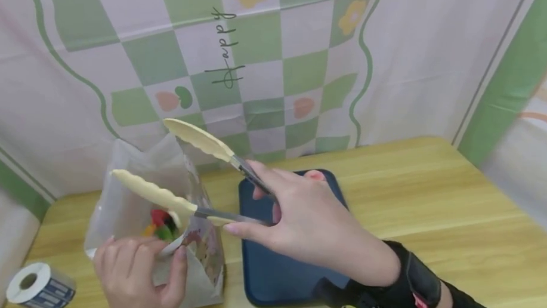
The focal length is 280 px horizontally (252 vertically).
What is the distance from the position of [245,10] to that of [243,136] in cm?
29.2

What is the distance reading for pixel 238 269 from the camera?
0.51 metres

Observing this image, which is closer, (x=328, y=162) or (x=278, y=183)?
(x=278, y=183)

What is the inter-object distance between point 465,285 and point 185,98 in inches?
22.96

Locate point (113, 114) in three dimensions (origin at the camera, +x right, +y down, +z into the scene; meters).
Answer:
(-0.308, -0.086, 0.519)

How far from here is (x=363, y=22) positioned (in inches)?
20.62

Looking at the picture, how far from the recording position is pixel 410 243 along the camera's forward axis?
0.56 metres

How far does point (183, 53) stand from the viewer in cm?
46.6

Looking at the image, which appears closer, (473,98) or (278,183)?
(278,183)

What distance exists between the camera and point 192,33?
445 millimetres

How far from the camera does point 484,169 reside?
0.67 metres

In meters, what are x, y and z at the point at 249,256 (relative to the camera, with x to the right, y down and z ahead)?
(-0.045, 0.215, 0.534)

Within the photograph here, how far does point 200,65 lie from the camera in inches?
19.18

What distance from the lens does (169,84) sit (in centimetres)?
49.7

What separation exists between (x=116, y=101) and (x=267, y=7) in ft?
1.04

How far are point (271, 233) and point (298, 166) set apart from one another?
1.501 feet

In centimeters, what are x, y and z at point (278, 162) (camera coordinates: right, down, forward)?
(1.1, 2.4, 72.3)

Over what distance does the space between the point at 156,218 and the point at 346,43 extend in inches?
18.66

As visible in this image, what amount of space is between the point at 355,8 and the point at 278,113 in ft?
0.79

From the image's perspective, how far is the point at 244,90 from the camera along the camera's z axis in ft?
1.78
